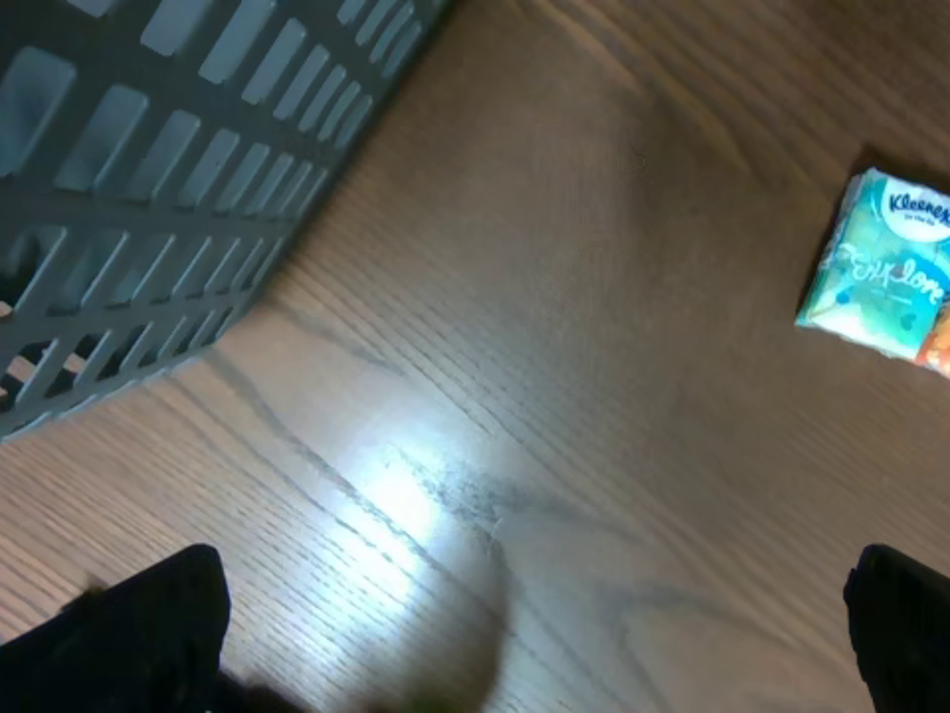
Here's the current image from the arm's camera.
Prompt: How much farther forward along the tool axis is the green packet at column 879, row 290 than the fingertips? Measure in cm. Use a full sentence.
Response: The forward distance from the fingertips along the gripper's pointing direction to the green packet at column 879, row 290 is 19.8 centimetres.

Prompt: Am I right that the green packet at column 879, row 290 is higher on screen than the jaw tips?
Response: Yes.

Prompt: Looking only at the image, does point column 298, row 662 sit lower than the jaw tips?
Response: Yes.

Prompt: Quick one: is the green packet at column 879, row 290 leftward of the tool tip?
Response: No

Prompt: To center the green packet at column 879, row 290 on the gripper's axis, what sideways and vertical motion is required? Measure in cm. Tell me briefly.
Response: You'd move 15.5 centimetres right and 2.6 centimetres down.

